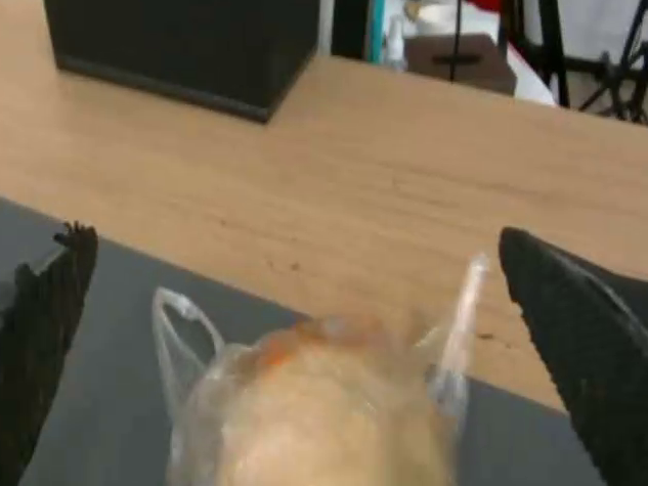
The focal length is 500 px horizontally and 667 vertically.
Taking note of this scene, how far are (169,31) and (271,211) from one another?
151 millimetres

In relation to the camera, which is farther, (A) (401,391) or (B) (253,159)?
(B) (253,159)

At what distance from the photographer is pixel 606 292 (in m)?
0.098

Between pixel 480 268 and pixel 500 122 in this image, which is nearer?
pixel 480 268

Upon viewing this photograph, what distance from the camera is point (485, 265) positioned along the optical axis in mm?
286

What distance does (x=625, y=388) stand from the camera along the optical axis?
0.091 meters

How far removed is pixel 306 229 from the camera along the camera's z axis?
0.293 meters

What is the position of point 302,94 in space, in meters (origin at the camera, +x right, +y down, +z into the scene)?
(-0.018, -0.089, 0.399)

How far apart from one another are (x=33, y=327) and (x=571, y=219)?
0.308 meters

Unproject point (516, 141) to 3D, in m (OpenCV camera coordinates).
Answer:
(0.136, -0.055, 0.373)

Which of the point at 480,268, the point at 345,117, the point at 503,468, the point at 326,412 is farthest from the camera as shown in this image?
the point at 345,117

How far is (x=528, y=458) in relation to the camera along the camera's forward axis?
21.1 centimetres

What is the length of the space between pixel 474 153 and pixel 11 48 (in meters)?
0.403

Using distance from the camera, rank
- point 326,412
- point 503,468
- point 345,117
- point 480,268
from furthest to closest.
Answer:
point 345,117
point 480,268
point 503,468
point 326,412

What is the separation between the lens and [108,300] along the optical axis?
9.55 inches

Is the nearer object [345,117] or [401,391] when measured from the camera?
[401,391]

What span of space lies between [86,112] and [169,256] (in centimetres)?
15.6

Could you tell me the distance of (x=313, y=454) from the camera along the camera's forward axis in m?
0.145

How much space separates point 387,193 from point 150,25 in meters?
0.205

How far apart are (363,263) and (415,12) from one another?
700 mm

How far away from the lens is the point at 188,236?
28.1 cm

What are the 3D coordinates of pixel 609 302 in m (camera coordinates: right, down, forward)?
(0.051, 0.008, 0.096)

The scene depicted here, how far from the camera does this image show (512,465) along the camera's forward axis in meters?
0.209
